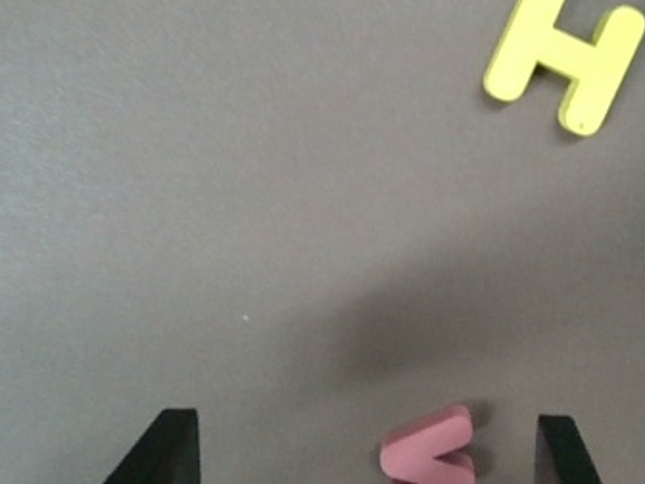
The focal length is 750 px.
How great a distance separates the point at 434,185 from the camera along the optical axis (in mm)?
184

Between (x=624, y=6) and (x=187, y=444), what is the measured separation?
13.9cm

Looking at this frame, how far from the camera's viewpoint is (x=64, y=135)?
192 millimetres

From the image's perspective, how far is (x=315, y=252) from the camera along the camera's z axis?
0.19 meters

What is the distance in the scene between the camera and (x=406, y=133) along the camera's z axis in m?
0.18

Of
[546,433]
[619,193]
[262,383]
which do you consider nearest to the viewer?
[546,433]

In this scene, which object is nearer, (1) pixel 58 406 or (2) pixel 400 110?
(2) pixel 400 110

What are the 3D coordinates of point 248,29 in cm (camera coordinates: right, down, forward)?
(-1.8, -5.2, 18.1)

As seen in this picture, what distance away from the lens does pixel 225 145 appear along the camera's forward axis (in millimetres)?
188

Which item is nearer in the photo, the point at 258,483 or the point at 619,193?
the point at 619,193

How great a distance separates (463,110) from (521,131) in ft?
0.05

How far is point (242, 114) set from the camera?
0.610 ft

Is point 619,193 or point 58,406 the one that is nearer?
point 619,193

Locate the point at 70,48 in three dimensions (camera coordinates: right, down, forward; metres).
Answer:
(-0.061, -0.048, 0.187)

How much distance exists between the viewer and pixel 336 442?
0.664 feet

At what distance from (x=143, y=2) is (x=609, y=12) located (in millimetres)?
112

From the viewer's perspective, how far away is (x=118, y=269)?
0.651ft

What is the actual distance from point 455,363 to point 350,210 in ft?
0.16

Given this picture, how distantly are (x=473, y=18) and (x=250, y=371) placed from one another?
106mm

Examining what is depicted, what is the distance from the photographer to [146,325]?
0.20 meters

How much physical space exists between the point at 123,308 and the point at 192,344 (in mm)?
20

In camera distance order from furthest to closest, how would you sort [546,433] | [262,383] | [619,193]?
1. [262,383]
2. [619,193]
3. [546,433]

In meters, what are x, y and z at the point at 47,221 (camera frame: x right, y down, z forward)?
(-0.069, -0.006, 0.198)
